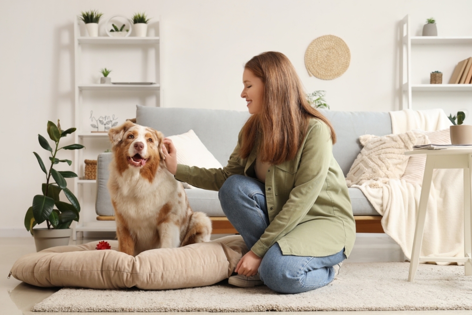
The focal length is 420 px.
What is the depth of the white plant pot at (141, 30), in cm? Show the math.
Edge pixels: (133, 28), (147, 28)
True size ≈ 13.9 cm
Apparent size = 147 - 133 = 14 px
Depth = focal length · true size / apparent size = 420 · 13.9 / 14 = 417.0 cm
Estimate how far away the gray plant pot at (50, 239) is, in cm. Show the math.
Edge pixels: (33, 237), (72, 233)
True size ≈ 25.4 cm
Apparent size = √((72 - 33)² + (237 - 233)²) = 39 px
Depth = focal length · true size / apparent size = 420 · 25.4 / 39 = 273.5 cm
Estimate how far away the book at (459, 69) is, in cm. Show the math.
Edge pixels: (464, 59), (452, 83)
True size ≈ 27.4 cm
Apparent size = √((464 - 452)² + (83 - 59)²) = 27 px
Depth = focal length · true size / apparent size = 420 · 27.4 / 27 = 426.2 cm
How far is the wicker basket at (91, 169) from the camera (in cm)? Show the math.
Edge pixels: (90, 159), (90, 179)
True size ≈ 18.9 cm
Apparent size = 179 - 159 = 20 px
Depth = focal length · true size / apparent size = 420 · 18.9 / 20 = 396.9 cm
